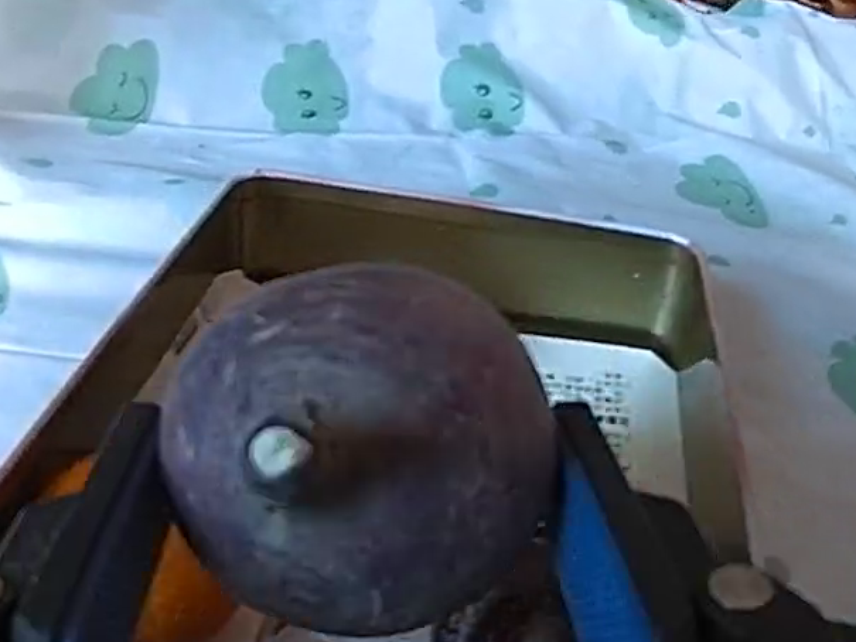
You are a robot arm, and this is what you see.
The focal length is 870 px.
(1) Assuming x increases rightward, does the small orange located at (x=186, y=605) have a smaller x-coordinate than the image's centre pixel?
Options: no | yes
Solution: yes
(2) Someone named the side of the small orange located at (x=186, y=605) that the dark round fruit located at (x=360, y=464) is on and got it wrong. Which side did they name, right or left?
Options: left | right
Solution: left
(3) Which wording, closer to or farther from, turns 'the dark round fruit located at (x=360, y=464) is ___ the lens than the small orange located at (x=186, y=605)' into a correct statement?
Options: closer to | farther from
Solution: closer to
(4) Compared with the small orange located at (x=186, y=605), does the dark round fruit located at (x=360, y=464) have more room between it and the photo's top edge?
Options: no | yes
Solution: no
